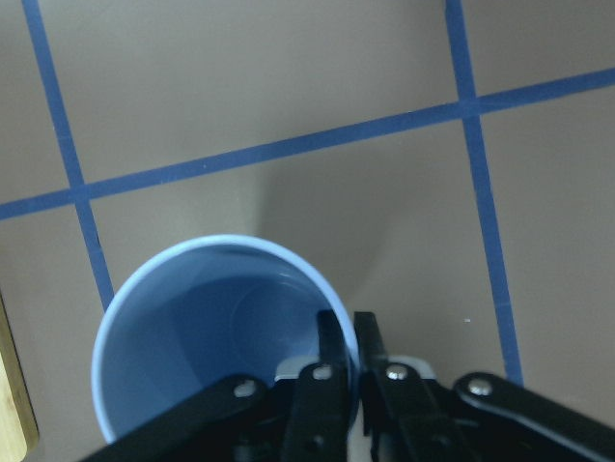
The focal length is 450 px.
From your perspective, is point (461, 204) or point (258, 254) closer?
point (258, 254)

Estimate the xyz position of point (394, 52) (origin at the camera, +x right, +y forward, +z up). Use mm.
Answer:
(49, 255, 101)

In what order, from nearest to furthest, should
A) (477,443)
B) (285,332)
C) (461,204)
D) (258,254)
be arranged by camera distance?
(477,443)
(258,254)
(285,332)
(461,204)

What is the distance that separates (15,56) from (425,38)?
0.24m

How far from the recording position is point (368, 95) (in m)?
0.26

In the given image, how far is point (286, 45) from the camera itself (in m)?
0.26

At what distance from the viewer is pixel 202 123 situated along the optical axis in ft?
0.89

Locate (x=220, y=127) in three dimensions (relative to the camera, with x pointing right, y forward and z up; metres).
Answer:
(-0.052, 0.270, 0.062)

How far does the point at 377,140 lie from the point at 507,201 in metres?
0.08

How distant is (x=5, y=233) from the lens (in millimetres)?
292

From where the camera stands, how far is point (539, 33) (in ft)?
0.81

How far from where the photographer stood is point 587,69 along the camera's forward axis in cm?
24.7

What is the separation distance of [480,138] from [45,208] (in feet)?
0.88

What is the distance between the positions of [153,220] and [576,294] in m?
0.26

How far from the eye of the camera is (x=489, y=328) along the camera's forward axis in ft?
0.90

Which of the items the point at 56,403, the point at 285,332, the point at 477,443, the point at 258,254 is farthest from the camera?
the point at 56,403

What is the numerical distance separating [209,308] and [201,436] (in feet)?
0.36

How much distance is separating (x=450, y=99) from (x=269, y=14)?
114 millimetres

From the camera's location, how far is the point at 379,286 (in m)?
0.28

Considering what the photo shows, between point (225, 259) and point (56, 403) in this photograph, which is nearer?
point (225, 259)

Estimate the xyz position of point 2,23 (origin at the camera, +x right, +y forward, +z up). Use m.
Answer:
(-0.183, 0.272, 0.125)

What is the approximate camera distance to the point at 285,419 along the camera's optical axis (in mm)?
87

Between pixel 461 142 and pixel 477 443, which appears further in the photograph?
pixel 461 142
